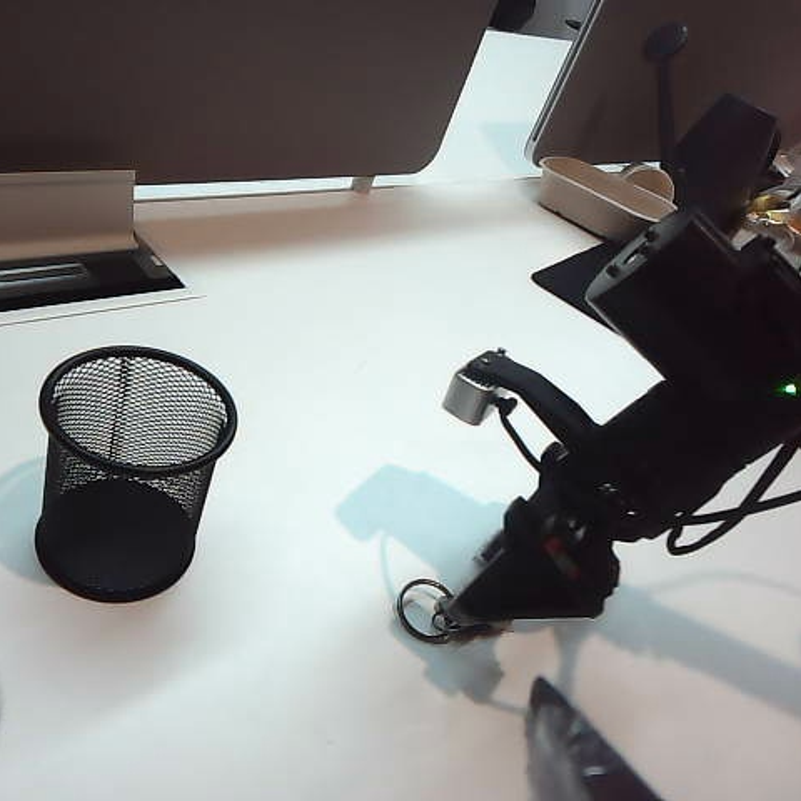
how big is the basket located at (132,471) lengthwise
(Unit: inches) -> about 5.1 in
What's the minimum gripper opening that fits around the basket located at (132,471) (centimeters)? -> about 7.7 cm
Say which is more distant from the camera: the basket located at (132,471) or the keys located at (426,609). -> the keys
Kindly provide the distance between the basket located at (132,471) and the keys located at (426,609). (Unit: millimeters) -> about 198 mm
